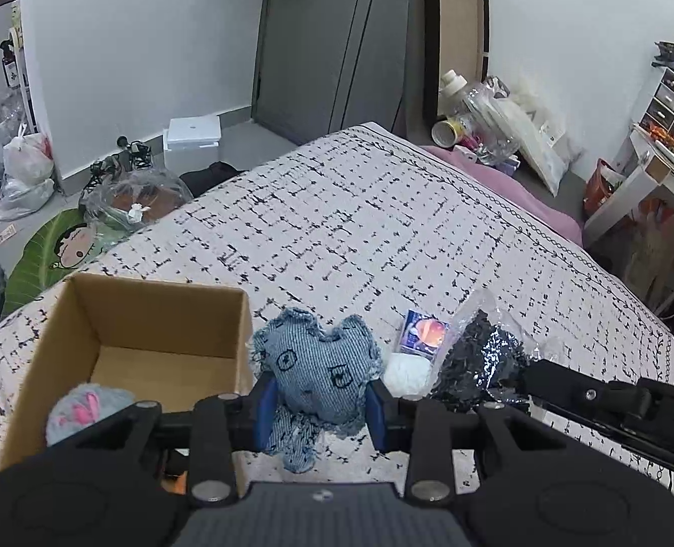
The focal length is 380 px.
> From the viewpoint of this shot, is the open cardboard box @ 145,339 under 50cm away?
Yes.
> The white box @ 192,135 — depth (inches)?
46
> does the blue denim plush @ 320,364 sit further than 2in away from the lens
Yes.
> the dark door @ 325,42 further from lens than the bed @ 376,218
Yes.
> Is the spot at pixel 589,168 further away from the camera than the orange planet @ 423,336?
Yes.
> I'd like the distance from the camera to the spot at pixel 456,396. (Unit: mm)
159
